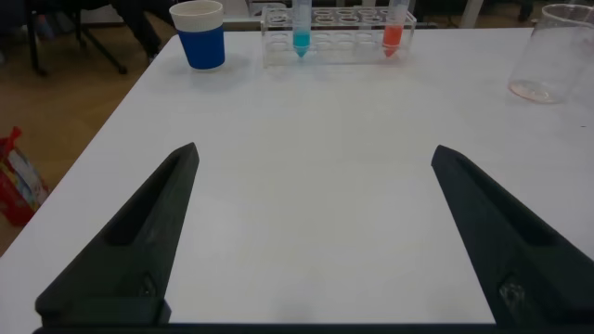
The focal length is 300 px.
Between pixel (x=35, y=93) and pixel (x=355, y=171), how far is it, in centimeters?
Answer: Approximately 237.7 centimeters
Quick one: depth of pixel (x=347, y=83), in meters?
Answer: Approximately 0.458 meters
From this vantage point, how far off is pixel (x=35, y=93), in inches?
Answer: Approximately 74.9 inches
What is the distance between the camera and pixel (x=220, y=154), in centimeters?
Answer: Approximately 34.4 centimeters
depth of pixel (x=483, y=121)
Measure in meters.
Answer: Approximately 0.386 meters
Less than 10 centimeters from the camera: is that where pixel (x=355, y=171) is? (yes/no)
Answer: No
